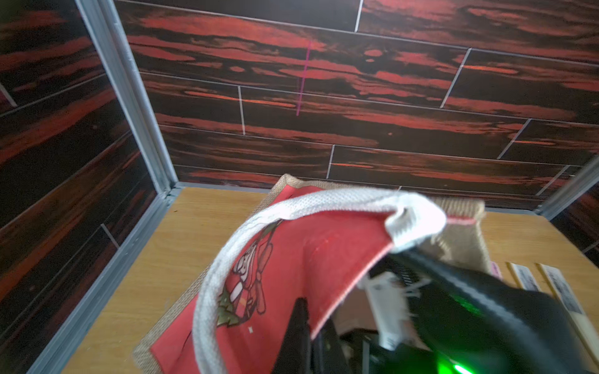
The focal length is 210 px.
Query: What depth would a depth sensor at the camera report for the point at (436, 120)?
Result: 484 mm
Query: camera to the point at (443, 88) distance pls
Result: 442 mm
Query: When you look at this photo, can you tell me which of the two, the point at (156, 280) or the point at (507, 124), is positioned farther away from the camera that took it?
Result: The point at (507, 124)
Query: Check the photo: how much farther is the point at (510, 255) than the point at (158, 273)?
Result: 115 mm
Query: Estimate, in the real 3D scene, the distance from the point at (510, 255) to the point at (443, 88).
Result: 421 mm
